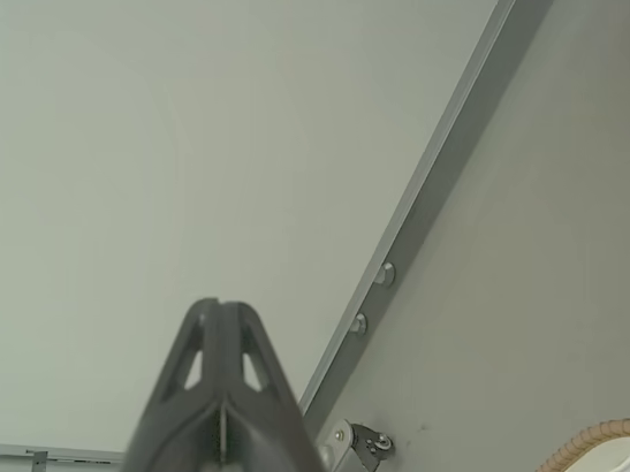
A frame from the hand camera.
Which sits closer to the camera, the point at (x=572, y=453) or the point at (x=331, y=250), in this frame? point at (x=572, y=453)
What depth does the camera see the point at (x=576, y=349) at (cm)? Digits only. 59.9
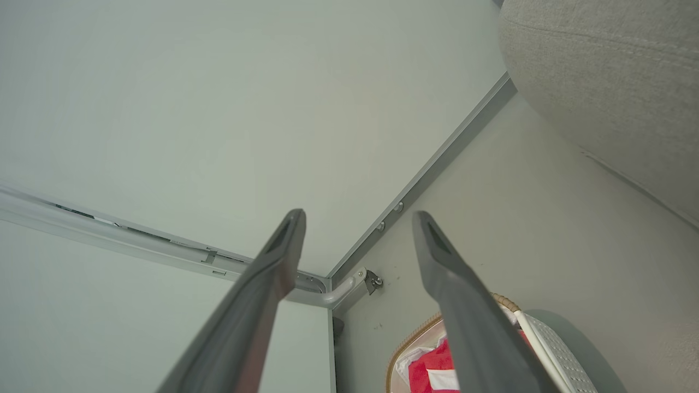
Which sits closer to the camera, the point at (x=142, y=218) or the point at (x=470, y=233), in this frame? point at (x=470, y=233)
What depth does the camera see the point at (x=160, y=299) at (cm)? Digits only. 63.7
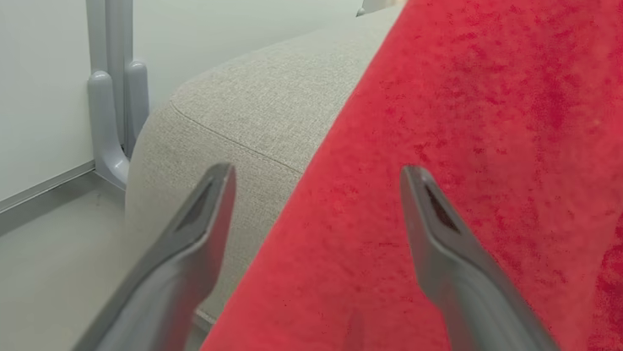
Which sits closer to the camera, the point at (x=83, y=14) or the point at (x=333, y=74), in this frame? point at (x=333, y=74)
What depth does the camera see the point at (x=138, y=184) at (cm)? Digits only. 44.5
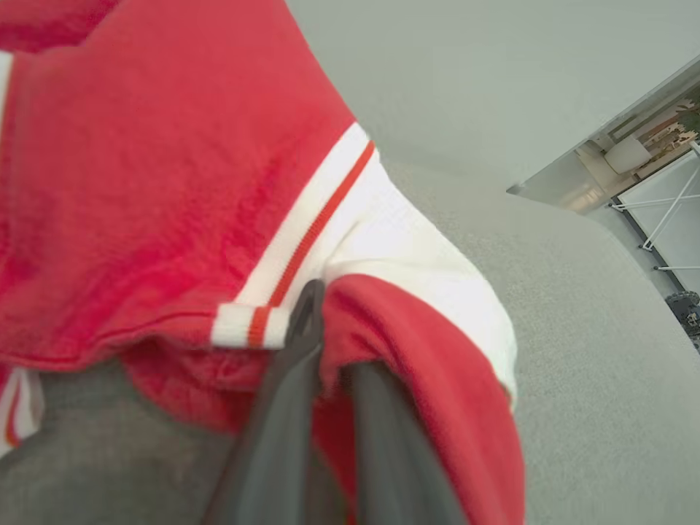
Which sits closer to the camera, the point at (x=357, y=76) or the point at (x=591, y=401), in this frame? point at (x=591, y=401)
What depth does the camera see the point at (x=598, y=427) at (cm)? Digits only. 23.7
